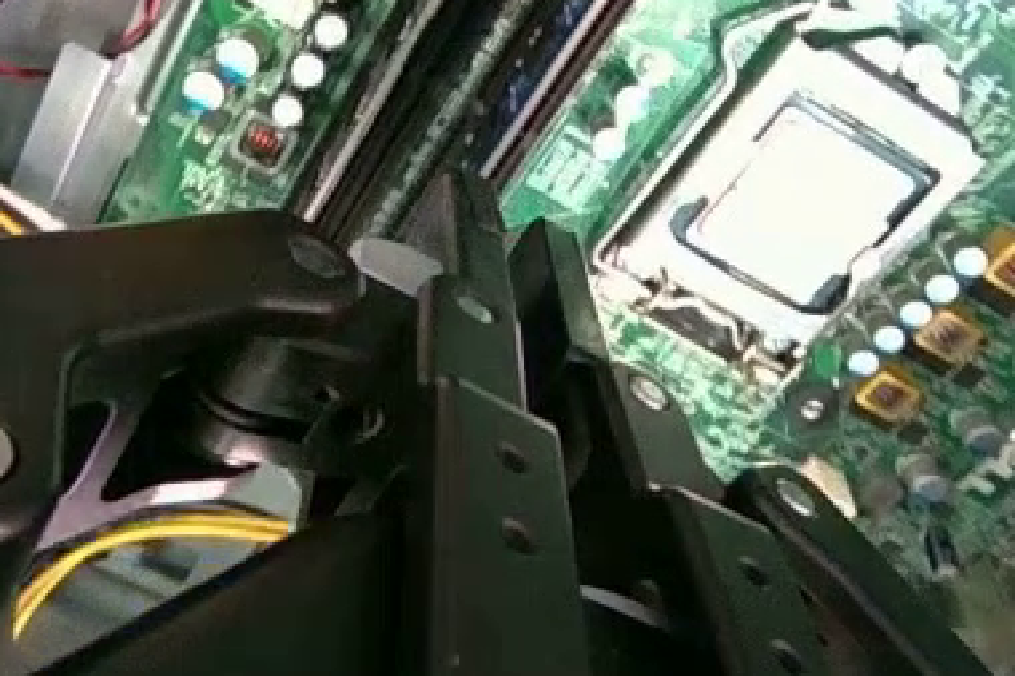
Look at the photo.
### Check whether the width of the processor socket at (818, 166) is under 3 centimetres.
Nope.

